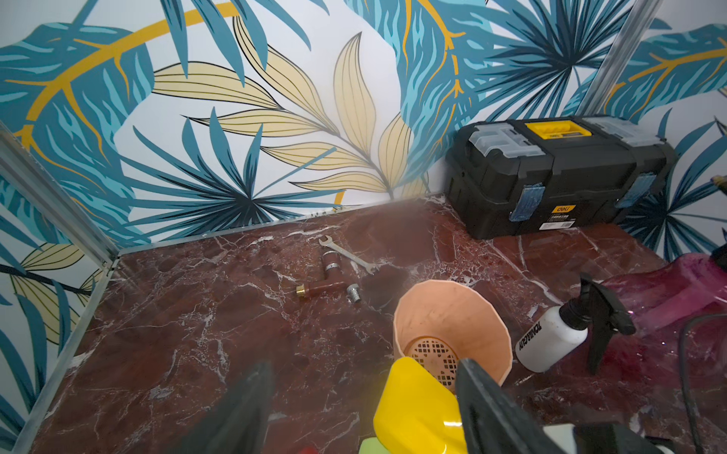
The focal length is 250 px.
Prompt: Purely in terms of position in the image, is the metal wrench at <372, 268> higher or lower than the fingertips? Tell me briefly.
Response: In the image, the metal wrench at <372, 268> appears higher than the fingertips.

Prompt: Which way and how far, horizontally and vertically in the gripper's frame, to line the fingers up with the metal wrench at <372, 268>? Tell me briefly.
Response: Shift 19 mm right and 218 mm down.

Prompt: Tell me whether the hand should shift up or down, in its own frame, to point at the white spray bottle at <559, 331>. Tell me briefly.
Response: The gripper should go down.

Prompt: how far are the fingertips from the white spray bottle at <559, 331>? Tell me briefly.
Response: The gap is 353 mm.

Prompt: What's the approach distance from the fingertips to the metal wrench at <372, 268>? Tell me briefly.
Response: Approx. 361 mm.

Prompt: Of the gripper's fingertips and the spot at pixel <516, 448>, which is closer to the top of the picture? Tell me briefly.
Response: The gripper's fingertips are nearer the top of the picture than the spot at pixel <516, 448>.

